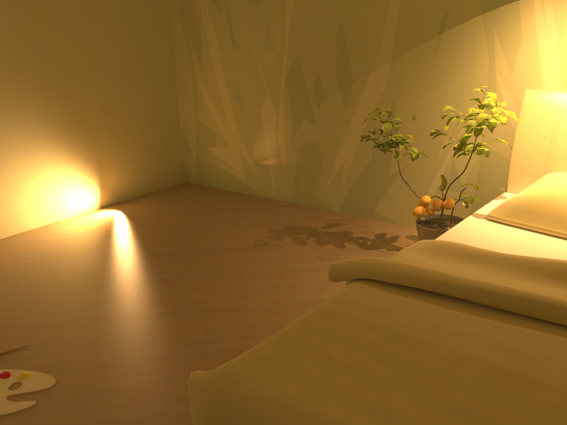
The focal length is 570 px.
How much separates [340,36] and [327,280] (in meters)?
1.61

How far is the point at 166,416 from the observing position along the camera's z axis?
1.97 metres

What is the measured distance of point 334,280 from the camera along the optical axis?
6.65ft

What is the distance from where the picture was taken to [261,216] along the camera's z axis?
3.99 metres

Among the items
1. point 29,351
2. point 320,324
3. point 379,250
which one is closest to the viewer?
point 320,324

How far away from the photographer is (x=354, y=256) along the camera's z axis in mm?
3244

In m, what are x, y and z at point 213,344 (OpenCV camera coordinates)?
(-0.30, 0.56, 2.41)

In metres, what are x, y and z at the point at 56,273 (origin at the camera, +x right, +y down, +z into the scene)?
(-1.29, 0.35, 3.21)

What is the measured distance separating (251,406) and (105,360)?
46.2 inches

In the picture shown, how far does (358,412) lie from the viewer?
1.30 m

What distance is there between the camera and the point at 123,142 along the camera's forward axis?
14.6 ft

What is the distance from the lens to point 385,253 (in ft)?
10.7

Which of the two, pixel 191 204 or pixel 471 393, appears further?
pixel 191 204

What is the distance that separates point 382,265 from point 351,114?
1962 mm

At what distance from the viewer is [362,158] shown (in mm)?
3757

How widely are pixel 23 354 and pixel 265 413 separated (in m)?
1.51

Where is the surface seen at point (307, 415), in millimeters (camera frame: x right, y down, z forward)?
(55, 468, 1299)

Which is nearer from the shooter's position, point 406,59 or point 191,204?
point 406,59

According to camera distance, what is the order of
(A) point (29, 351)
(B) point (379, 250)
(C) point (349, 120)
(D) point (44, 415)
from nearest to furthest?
(D) point (44, 415)
(A) point (29, 351)
(B) point (379, 250)
(C) point (349, 120)

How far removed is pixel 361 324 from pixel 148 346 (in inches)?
44.1

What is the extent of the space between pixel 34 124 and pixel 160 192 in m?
1.18

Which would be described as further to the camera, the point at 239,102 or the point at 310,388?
the point at 239,102

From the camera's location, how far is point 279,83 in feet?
13.2
